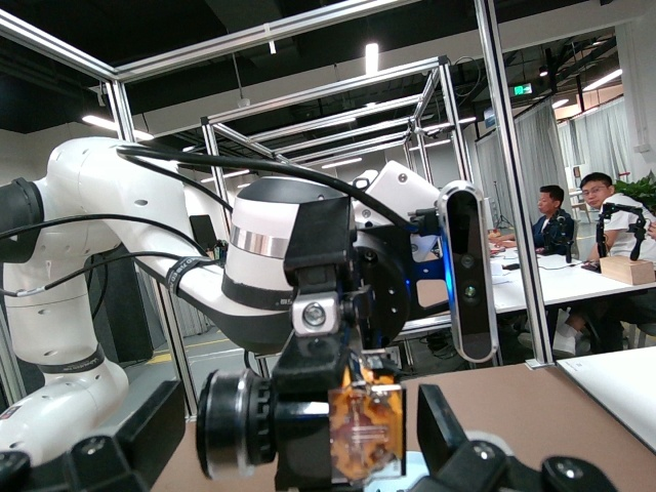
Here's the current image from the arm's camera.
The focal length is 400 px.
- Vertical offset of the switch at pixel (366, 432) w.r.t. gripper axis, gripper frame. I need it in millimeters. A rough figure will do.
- down: 9 mm
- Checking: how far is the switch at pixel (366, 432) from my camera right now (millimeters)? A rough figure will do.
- 151 mm
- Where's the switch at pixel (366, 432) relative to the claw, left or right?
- right
